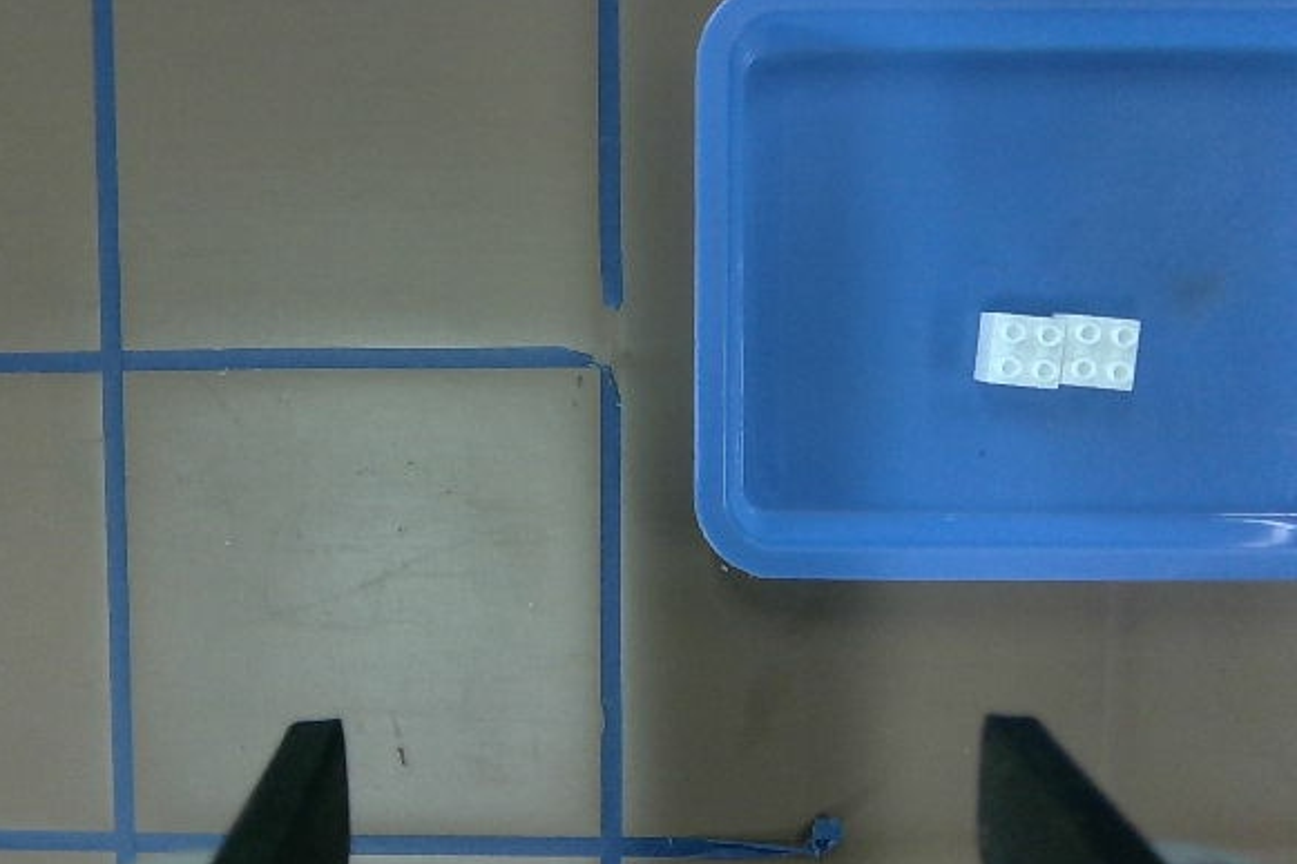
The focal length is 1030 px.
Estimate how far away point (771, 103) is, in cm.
48.2
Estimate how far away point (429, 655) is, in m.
0.502
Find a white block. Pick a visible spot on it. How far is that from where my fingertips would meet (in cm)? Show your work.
Where the fingertips would meet: at (668, 728), depth ≈ 16.0 cm
White block: at (1021, 347), depth ≈ 46.6 cm
Forward = object depth - fingertip depth = 46.6 - 16.0 = 30.6 cm
Right of the fingertips ≈ 18.2 cm
Down from the fingertips ≈ -6.2 cm
Straight-line distance = √(forward² + right² + down²) = √(30.6² + 18.2² + (-6.2)²) = 36.1 cm
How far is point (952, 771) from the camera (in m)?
0.498
